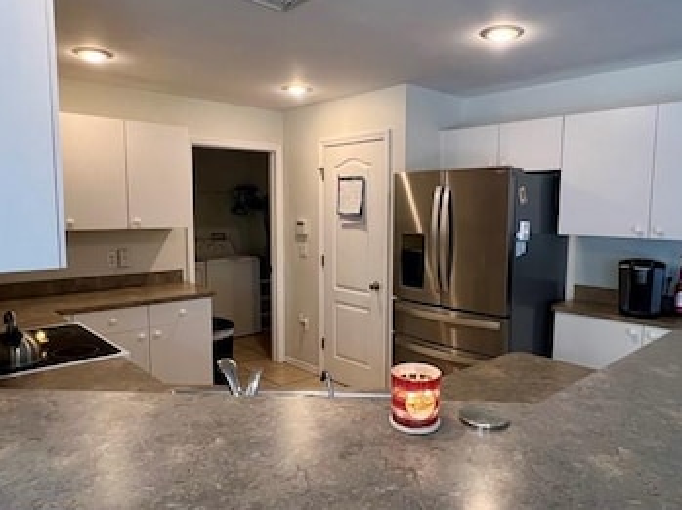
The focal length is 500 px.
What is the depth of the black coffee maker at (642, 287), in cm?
291.8
